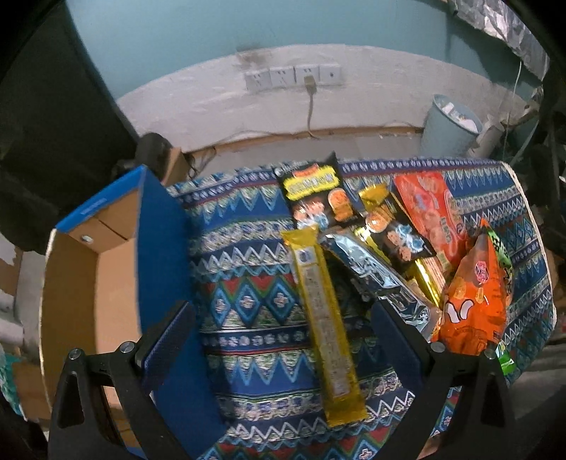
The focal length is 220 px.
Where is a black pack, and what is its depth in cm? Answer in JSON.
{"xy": [315, 195], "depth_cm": 24.9}
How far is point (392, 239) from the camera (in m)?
0.209
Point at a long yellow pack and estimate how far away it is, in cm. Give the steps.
Position in the image: (324, 308)
Edges: (309, 329), (343, 321)
Span in the image = sqrt((343 - 309)^2 + (329 - 321)^2) = 35 px
Physical span ≈ 3.2 cm
Distance from the camera = focal length * physical span / span in the image = 220 * 3.2 / 35 = 20.1 cm
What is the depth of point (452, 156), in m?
0.618
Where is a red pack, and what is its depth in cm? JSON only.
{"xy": [428, 212], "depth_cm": 23.1}
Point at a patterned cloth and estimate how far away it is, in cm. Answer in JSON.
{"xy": [248, 301], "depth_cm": 22.4}
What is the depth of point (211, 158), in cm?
86.0
